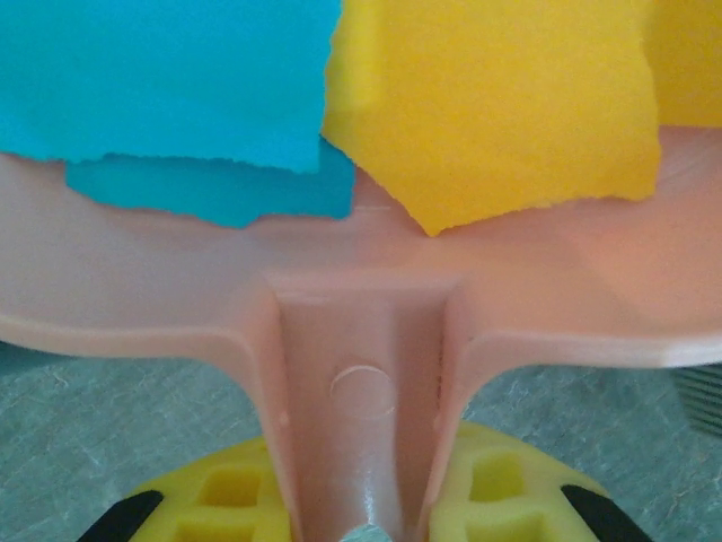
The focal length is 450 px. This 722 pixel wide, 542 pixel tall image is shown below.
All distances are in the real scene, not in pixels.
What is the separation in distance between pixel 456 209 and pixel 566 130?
0.063 ft

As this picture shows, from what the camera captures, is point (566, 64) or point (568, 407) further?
point (568, 407)

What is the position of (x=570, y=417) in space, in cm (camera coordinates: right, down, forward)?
(19.8, 13.4, 40.6)

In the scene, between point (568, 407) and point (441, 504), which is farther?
point (568, 407)

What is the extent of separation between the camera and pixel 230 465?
7.1 centimetres

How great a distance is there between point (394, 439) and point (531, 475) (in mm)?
21

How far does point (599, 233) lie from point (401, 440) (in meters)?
0.044

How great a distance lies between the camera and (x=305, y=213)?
0.234 feet

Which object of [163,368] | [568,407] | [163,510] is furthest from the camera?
[568,407]

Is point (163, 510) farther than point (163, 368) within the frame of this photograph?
No

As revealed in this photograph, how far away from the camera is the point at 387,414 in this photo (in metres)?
0.065

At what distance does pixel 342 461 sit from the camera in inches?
2.77

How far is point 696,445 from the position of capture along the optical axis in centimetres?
42.4

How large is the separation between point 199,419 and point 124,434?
57mm

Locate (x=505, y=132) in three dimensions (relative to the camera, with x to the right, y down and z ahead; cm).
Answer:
(2.2, -2.1, 6.5)

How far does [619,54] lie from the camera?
0.061 meters

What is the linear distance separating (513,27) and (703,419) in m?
0.516

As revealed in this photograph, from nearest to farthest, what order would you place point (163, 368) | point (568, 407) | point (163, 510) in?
point (163, 510) → point (163, 368) → point (568, 407)

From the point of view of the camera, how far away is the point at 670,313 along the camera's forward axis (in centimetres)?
5.3

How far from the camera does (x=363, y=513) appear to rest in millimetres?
76

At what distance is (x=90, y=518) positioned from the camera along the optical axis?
0.336 m

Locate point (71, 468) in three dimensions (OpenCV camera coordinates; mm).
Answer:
(-217, 150, 336)

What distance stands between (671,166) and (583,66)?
22 mm
